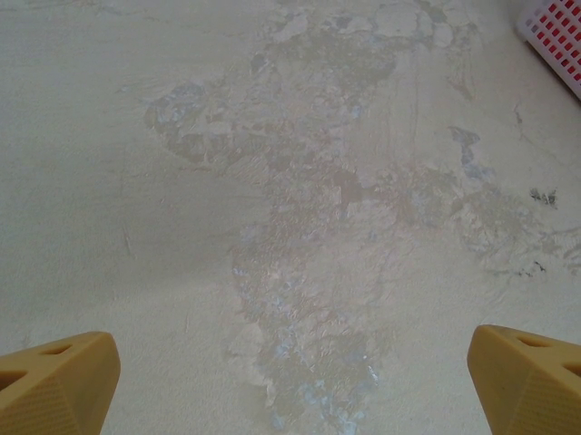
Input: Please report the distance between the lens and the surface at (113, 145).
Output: Approximately 25.3cm
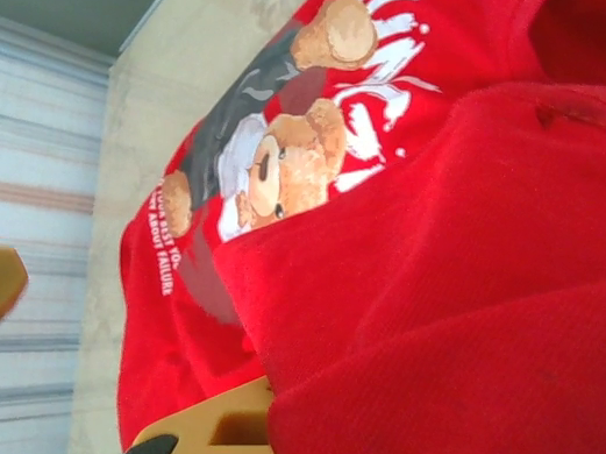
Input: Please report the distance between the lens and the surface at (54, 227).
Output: Approximately 75.3cm
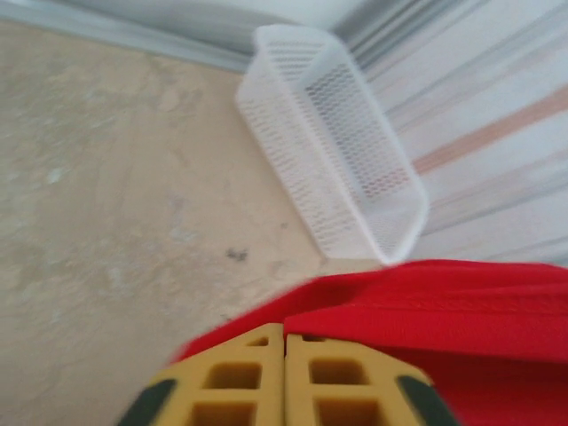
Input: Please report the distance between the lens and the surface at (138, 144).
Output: Approximately 36.3cm
